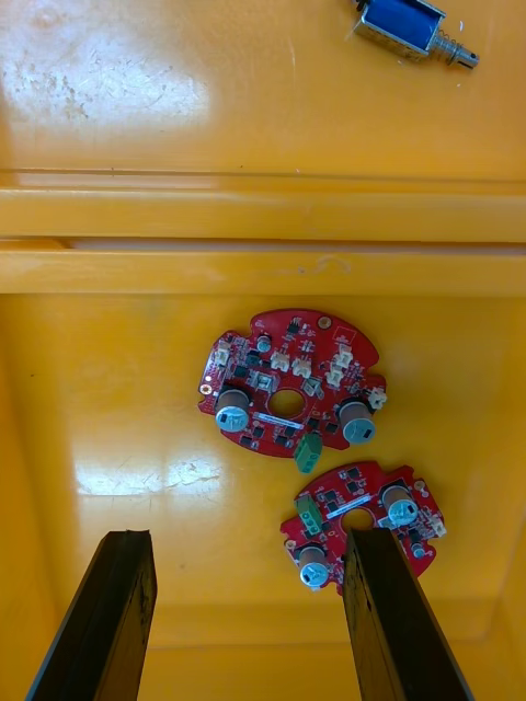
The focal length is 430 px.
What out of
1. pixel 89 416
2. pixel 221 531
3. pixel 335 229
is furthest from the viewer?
pixel 221 531

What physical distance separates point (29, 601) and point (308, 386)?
0.21m

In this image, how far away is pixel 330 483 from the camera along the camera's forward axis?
24.9 centimetres

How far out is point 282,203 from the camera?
0.14 m

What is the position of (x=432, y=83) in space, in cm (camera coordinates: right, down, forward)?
(7.7, -10.9, 18.2)

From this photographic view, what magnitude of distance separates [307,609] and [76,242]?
27.8cm

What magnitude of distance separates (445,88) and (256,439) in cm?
18.9

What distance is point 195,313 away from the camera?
0.21 m

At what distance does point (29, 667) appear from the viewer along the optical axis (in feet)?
0.84

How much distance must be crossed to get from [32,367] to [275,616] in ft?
0.75

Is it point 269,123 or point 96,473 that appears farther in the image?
point 96,473

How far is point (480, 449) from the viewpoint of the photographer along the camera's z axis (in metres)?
0.25

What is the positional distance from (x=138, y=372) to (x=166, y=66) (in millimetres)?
140

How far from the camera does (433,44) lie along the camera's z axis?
0.559ft

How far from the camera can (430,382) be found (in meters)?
0.23

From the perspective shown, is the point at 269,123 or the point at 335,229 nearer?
the point at 335,229

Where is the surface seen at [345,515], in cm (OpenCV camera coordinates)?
(5.6, 10.5, 25.6)

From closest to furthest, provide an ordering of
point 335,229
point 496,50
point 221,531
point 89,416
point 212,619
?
point 335,229 < point 496,50 < point 89,416 < point 221,531 < point 212,619

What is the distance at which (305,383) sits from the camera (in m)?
0.21

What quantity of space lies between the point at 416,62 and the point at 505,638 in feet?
1.16

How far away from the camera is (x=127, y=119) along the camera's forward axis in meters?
0.18

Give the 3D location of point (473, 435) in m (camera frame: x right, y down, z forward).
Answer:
(0.126, 0.054, 0.243)

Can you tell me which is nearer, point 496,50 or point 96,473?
point 496,50
